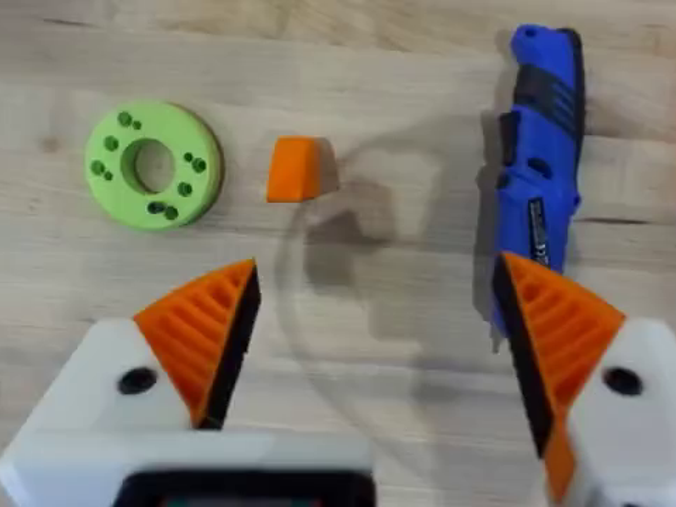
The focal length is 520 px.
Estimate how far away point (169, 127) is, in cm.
34.5
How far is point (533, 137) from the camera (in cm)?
32.6
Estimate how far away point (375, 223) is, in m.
0.370
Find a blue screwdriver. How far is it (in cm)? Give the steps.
Pixel: (544, 183)
Opposite edges: (500, 145), (580, 150)
Apparent span = sqrt((580 - 500)^2 + (150 - 145)^2) = 80 px
Actual span ≈ 5.0 cm
Depth = focal length * actual span / apparent span = 520 * 5.0 / 80 = 32.5 cm
